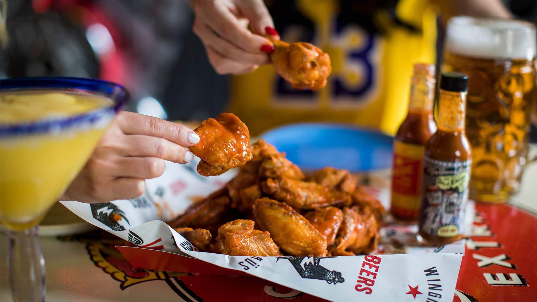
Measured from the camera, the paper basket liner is 547 mm away.
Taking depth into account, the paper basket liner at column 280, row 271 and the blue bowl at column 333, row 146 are 415 mm apart.
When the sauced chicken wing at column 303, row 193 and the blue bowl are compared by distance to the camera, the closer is the sauced chicken wing.
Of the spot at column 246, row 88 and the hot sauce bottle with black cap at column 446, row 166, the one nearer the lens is the hot sauce bottle with black cap at column 446, row 166.
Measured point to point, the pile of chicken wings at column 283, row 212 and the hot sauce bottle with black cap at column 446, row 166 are 157 mm apart.
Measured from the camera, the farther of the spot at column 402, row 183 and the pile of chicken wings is the spot at column 402, row 183.
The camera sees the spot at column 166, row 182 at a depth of 726 mm.
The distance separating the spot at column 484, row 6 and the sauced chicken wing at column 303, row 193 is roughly 475 mm.
